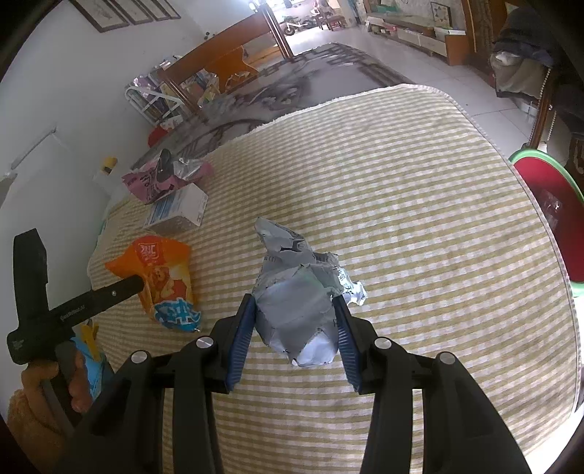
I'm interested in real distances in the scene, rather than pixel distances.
distance from the point at x=234, y=180 to the point at x=175, y=185:
0.088m
lens-to-point at x=188, y=355 distance:
0.066m
depth at the point at x=320, y=261:
0.135m
Euclidean the point at x=397, y=195–the point at x=188, y=355:
0.196m
